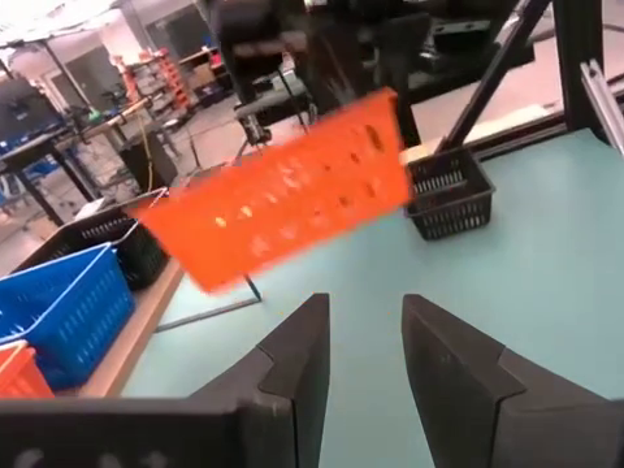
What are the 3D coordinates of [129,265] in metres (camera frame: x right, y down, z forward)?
(-0.175, 0.031, 0.410)

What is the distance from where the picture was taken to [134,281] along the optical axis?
42.1cm

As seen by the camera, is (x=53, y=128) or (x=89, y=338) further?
(x=53, y=128)

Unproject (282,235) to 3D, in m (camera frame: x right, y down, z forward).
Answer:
(-0.016, 0.001, 0.236)

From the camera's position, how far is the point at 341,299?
1.732 ft

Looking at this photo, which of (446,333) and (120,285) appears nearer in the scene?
(446,333)

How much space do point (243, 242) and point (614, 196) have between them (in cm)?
46.5

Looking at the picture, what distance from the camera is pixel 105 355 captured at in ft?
1.17

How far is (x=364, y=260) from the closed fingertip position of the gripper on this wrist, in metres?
0.47

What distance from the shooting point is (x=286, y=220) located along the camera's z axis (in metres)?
0.23

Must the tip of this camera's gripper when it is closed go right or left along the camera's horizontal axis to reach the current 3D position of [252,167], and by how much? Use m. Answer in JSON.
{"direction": "left", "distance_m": 0.045}

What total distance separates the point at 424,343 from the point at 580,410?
0.147 ft

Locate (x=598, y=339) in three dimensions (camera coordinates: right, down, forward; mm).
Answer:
(244, 90, 344)

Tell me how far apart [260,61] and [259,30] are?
0.068 ft

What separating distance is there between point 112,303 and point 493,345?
0.37m

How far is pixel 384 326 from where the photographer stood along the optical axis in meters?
0.46

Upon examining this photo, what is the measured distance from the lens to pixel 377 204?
0.24m

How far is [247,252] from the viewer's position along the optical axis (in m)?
0.24

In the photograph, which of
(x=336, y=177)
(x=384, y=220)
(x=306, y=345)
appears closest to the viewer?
(x=306, y=345)

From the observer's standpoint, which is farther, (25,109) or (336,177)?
(25,109)

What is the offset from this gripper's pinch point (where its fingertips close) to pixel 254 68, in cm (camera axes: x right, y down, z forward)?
(-5.2, -12.8, 16.6)

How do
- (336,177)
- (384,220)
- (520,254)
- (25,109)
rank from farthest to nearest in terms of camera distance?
(25,109), (384,220), (520,254), (336,177)

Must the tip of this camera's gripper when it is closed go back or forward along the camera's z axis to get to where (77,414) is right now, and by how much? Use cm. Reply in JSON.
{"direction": "back", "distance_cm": 7.3}

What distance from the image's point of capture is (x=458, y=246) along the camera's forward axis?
522mm

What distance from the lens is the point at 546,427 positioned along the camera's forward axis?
0.05 m

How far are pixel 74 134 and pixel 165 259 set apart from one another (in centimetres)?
395.0

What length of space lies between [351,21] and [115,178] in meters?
4.19
